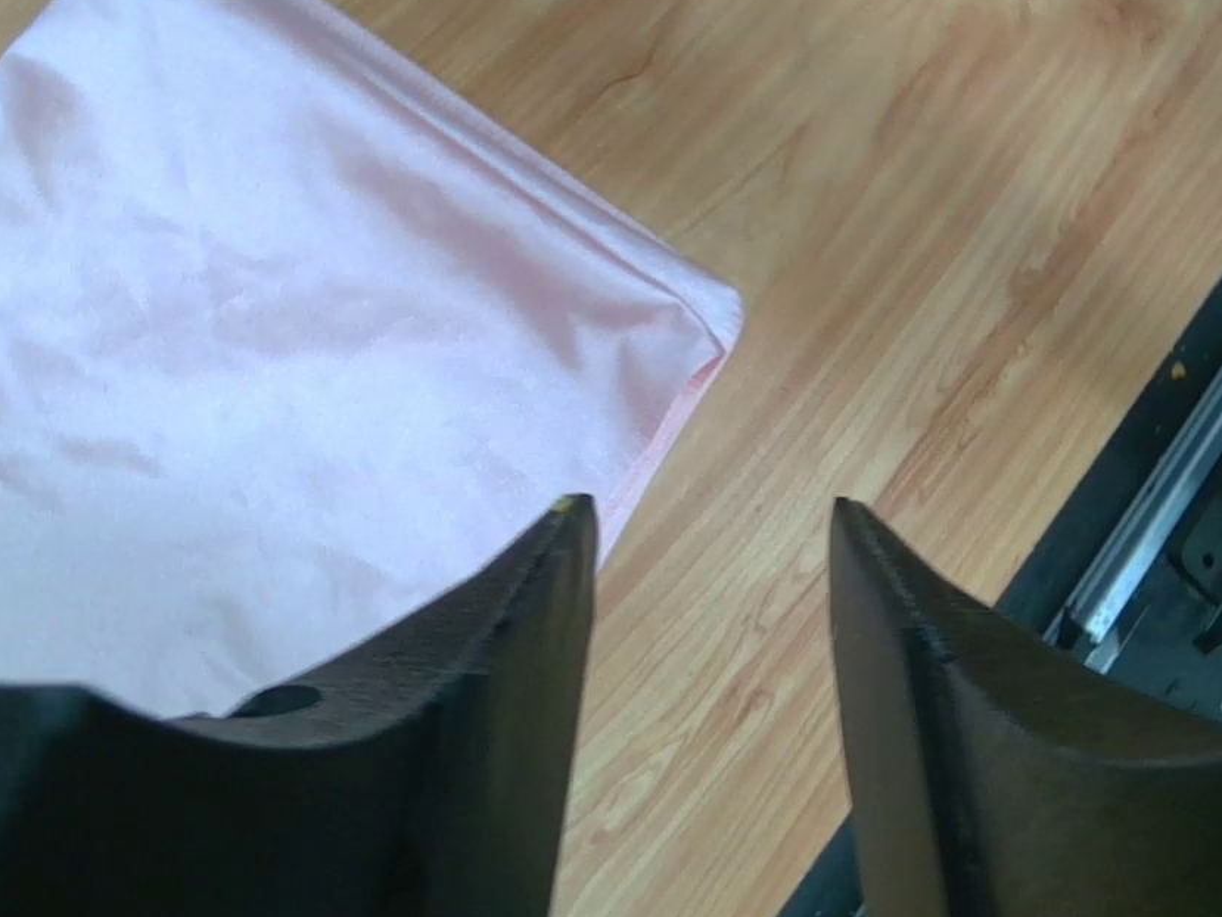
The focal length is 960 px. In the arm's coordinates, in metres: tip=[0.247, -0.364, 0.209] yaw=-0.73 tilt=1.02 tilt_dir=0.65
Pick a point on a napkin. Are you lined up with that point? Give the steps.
Napkin: pixel (204, 350)
Going straight down, the gripper lands at: (551, 516)
Gap right in the image ≈ -0.115 m
Gap up in the image ≈ 0.053 m
Image right, in the arm's axes = (cos(yaw), sin(yaw)) = (cos(-0.73), sin(-0.73)) = (0.745, -0.667)
Image up, in the arm's axes = (-sin(yaw), cos(yaw)) = (0.667, 0.745)
Move = gap right × image right + gap up × image up = -0.115 × (0.745, -0.667) + 0.053 × (0.667, 0.745) = (-0.050, 0.116) m
Target = tip + move = (0.247, -0.364) + (-0.050, 0.116) = (0.197, -0.248) m
Length of the move = √((-0.050)² + 0.116²) = 0.126 m
Lined up (within 0.02 m)? 0.126 ≥ 0.02, so no
